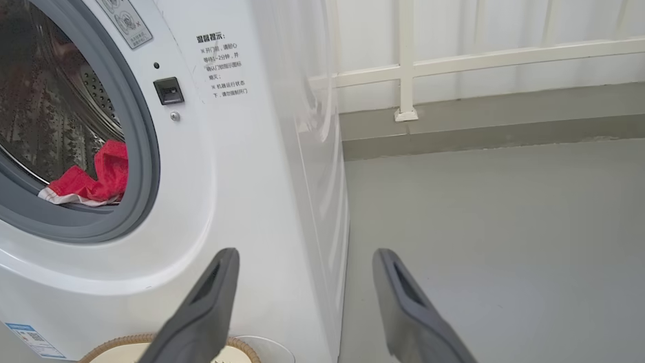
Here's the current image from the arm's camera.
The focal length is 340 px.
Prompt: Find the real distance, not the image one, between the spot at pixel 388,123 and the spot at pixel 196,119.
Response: 855 mm

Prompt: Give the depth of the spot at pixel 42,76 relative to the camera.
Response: 578 mm

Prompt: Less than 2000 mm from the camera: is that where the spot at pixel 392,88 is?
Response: yep

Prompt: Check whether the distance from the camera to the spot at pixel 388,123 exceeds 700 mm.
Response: yep

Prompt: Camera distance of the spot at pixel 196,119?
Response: 301 mm

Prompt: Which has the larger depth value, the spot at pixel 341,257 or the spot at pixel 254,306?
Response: the spot at pixel 341,257

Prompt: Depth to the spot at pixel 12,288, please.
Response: 456 mm

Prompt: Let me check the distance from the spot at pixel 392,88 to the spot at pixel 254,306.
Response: 893 mm

